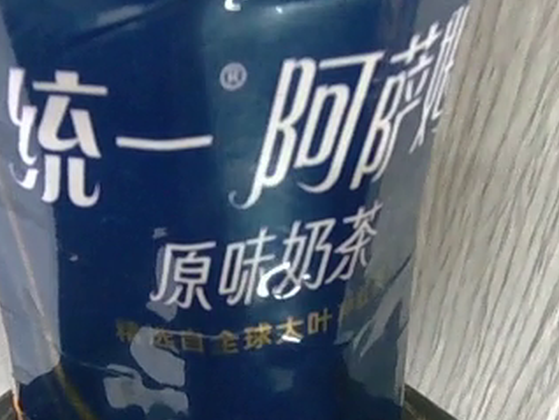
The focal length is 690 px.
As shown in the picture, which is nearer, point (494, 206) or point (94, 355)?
point (94, 355)

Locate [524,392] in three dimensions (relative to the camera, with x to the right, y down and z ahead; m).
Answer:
(0.056, 0.042, 0.156)

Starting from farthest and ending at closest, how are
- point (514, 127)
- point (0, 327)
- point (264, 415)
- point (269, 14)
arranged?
point (0, 327) → point (514, 127) → point (264, 415) → point (269, 14)

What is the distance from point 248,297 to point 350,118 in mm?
20

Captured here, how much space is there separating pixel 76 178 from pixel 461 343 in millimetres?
109

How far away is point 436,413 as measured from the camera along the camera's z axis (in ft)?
0.350

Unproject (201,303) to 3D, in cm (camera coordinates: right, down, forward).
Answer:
(-0.8, 1.0, 7.0)

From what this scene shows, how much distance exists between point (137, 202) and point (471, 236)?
3.33 inches

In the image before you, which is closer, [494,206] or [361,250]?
[361,250]

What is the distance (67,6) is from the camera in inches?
2.19

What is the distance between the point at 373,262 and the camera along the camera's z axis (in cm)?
7.6

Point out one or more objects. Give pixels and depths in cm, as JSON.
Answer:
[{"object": "orange bottle", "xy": [208, 306], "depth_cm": 7.0}]

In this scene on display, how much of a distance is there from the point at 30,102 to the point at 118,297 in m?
0.021

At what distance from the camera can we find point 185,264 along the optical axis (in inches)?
2.66

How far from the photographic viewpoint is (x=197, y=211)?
0.213 ft

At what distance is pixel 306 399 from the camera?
80 millimetres

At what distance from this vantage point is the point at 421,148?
0.248 feet

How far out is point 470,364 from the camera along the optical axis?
0.503 feet
